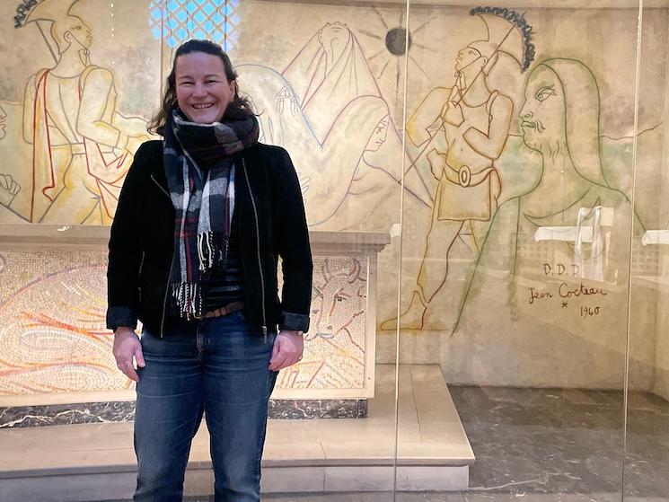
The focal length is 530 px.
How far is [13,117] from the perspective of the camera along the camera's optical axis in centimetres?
211

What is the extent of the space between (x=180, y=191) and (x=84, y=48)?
1359 mm

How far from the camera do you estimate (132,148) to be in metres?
2.21

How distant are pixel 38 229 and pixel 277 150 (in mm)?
1200

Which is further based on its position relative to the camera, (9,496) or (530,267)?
(530,267)

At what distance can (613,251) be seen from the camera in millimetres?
2135

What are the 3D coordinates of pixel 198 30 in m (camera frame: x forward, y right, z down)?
(2.09, -0.53, -0.86)

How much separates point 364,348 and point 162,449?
1.03m

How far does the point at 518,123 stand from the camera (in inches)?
84.0

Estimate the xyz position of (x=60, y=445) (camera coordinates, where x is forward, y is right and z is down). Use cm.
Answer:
(193, -99, 70)

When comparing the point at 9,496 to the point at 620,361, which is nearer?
the point at 9,496

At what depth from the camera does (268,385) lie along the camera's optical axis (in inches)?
47.5

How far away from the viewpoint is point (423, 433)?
81.0 inches

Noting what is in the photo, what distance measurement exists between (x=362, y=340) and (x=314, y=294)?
262mm

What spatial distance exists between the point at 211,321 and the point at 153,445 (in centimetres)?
31

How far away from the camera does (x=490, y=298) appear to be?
7.09ft

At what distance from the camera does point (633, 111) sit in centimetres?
211

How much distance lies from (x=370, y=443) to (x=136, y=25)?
1850 mm

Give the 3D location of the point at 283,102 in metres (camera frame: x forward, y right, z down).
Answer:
(2.11, -0.20, -0.59)

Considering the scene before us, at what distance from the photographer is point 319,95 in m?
2.13
